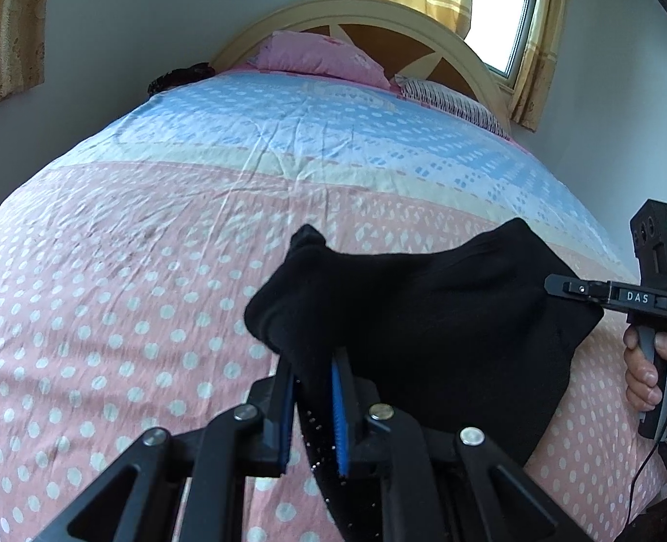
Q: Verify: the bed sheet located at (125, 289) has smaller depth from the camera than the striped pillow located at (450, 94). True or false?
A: true
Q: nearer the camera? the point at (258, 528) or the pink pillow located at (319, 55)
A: It looks like the point at (258, 528) is nearer.
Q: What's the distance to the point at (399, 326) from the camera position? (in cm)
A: Depth: 15.9 centimeters.
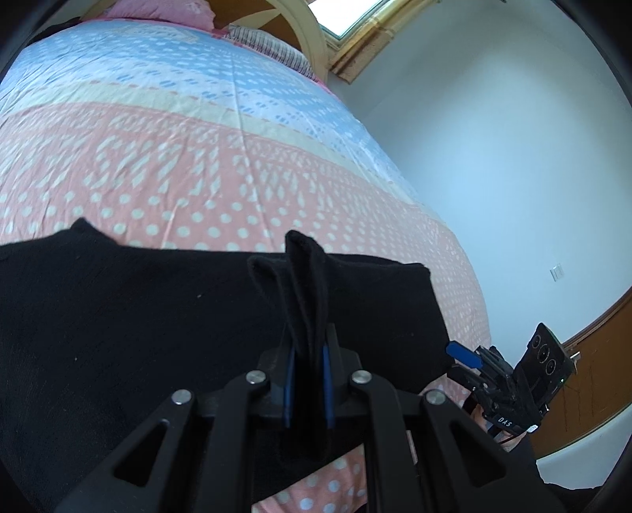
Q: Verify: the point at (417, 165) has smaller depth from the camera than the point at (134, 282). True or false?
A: false
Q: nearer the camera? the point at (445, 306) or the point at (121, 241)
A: It looks like the point at (121, 241) is nearer.
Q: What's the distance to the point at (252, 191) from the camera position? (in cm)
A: Depth: 23.4 centimeters.
